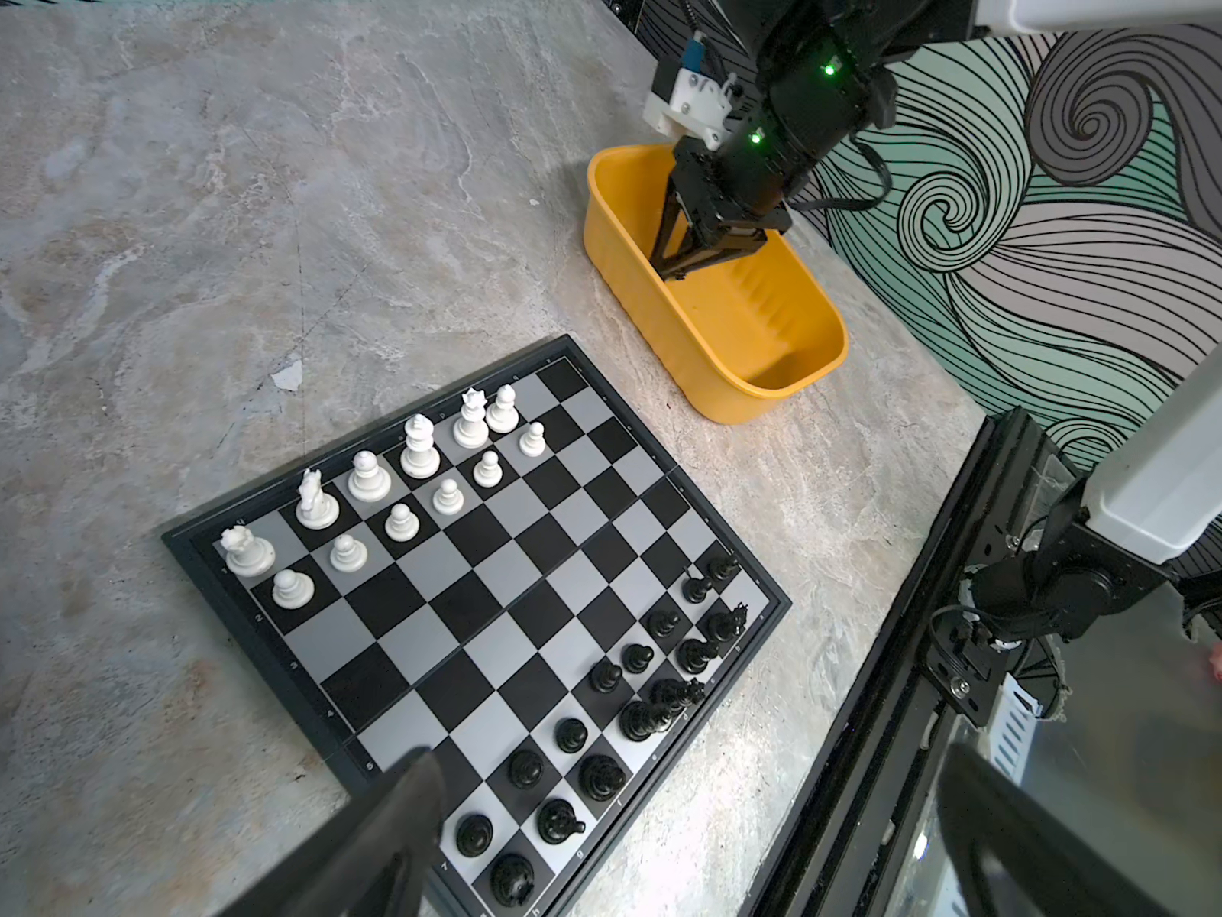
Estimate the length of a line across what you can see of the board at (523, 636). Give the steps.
Real span ≈ 24.9 cm
Edges: (366, 428), (646, 798)
Span in pixels = √((646 − 366)² + (798 − 428)²) = 464 px
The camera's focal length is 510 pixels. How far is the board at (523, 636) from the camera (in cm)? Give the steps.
Distance = focal length × real span / span in pixels = 510 × 24.9 / 464 = 27.4 cm
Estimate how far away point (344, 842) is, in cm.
6.9
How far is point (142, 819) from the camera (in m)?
0.213
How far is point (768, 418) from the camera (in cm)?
46.8
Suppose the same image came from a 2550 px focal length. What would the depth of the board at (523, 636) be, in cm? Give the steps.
Distance = focal length × real span / span in pixels = 2550 × 24.9 / 464 = 136.8 cm
